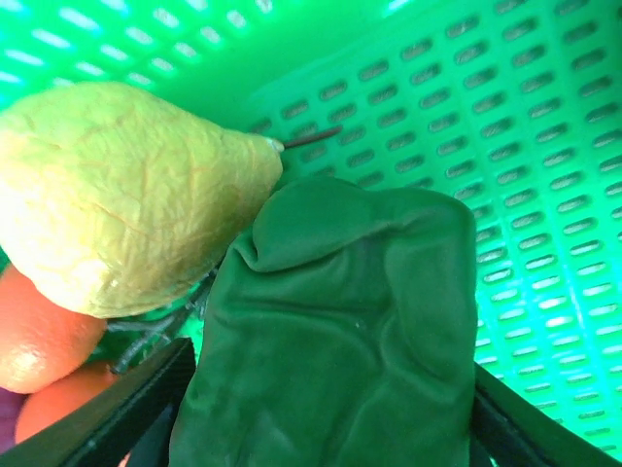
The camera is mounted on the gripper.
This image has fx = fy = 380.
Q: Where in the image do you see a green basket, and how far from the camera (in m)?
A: (505, 146), 0.100 m
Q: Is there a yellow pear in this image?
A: yes
